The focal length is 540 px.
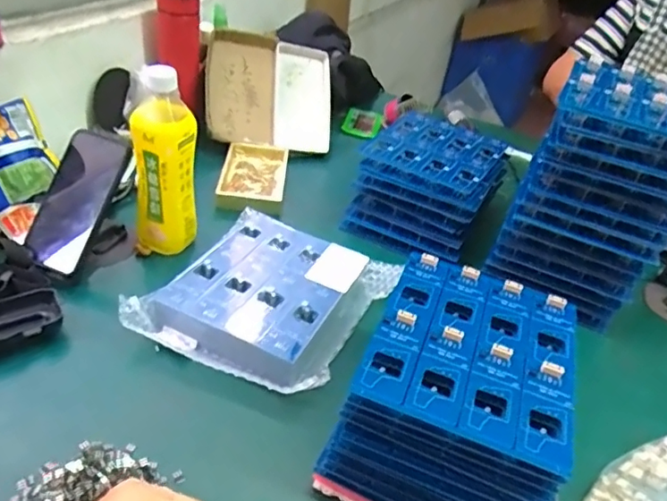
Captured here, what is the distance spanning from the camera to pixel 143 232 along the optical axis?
26.47 inches

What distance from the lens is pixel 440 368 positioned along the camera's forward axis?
429 millimetres

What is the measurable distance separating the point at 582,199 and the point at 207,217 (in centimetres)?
50.4

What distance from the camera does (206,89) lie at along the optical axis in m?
0.905

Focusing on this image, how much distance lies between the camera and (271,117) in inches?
37.75

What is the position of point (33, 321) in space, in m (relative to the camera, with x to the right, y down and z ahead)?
(-0.309, 0.073, 0.560)

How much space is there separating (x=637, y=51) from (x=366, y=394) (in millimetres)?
1137

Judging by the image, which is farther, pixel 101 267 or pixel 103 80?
pixel 103 80

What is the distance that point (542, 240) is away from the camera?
675 millimetres

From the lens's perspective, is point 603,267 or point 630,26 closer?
point 603,267

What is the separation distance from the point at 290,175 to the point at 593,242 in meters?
0.450

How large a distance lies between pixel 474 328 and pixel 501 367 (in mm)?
45

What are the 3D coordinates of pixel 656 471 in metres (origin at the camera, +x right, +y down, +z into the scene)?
(0.301, 0.206, 0.508)

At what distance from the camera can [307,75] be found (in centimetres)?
99.8

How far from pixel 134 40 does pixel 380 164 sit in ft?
1.449

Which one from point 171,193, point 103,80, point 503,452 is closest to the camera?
point 503,452

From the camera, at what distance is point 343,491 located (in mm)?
447

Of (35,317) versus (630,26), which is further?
(630,26)

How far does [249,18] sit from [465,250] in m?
0.694

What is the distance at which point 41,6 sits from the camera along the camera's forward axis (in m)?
0.851

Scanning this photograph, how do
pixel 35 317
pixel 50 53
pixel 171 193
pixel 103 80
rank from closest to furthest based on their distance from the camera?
pixel 35 317, pixel 171 193, pixel 50 53, pixel 103 80

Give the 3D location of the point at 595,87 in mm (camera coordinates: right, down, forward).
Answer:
(307, -192, 640)

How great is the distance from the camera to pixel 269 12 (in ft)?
4.026
